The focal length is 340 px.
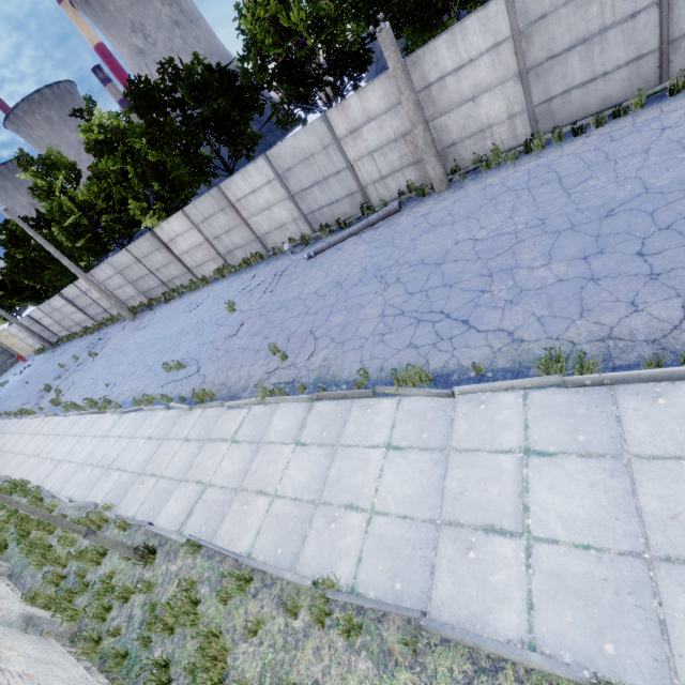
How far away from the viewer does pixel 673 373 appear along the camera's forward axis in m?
4.02

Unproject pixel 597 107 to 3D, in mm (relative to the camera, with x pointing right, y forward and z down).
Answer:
(7104, 9531, -6538)

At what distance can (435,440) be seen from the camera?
5.15m

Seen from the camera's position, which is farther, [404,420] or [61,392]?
[61,392]

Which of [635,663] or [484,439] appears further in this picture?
[484,439]

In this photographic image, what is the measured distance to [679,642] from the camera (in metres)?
2.75

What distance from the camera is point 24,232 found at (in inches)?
1019

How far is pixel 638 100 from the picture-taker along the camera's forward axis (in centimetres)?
857

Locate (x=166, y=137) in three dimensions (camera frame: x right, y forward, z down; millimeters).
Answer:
(-8980, 17469, -10454)

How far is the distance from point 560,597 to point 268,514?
4.22 m

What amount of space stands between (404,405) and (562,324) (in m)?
2.82

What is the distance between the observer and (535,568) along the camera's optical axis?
353 cm

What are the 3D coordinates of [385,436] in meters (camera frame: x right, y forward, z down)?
(0.72, 5.68, 1.55)

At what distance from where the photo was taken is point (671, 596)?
2.94 meters

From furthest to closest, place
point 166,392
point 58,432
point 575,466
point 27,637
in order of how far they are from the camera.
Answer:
point 58,432 > point 166,392 > point 27,637 > point 575,466

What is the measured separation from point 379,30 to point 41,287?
3999 centimetres

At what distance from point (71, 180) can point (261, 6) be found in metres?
18.8

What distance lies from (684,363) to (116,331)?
1110 inches

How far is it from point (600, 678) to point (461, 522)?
1.60 meters

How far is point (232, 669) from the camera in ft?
14.3

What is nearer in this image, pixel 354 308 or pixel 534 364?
pixel 534 364

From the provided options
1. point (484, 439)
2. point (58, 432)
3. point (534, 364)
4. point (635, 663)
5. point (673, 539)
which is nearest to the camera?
point (635, 663)

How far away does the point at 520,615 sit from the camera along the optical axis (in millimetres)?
3340
